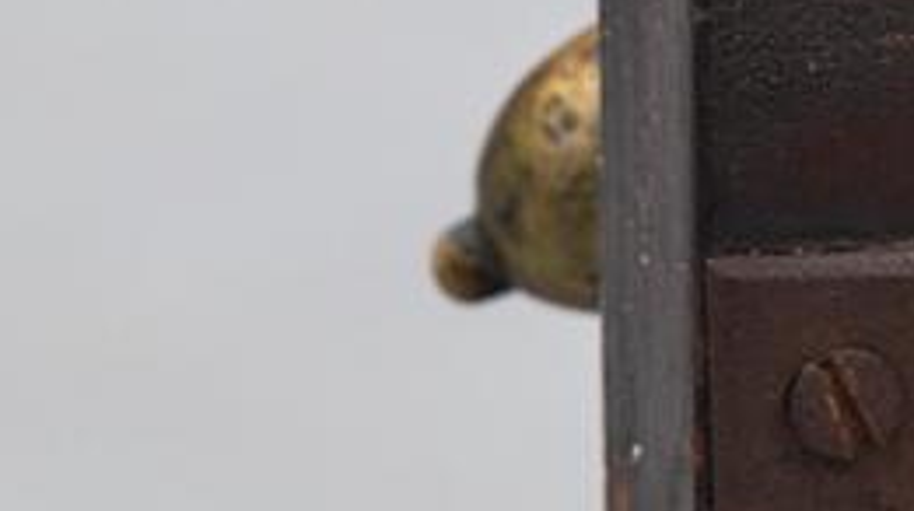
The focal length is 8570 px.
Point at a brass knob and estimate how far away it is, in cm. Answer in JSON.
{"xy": [534, 190], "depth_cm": 65.7}
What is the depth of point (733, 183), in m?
0.581
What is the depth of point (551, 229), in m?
0.660
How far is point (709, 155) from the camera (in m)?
0.580
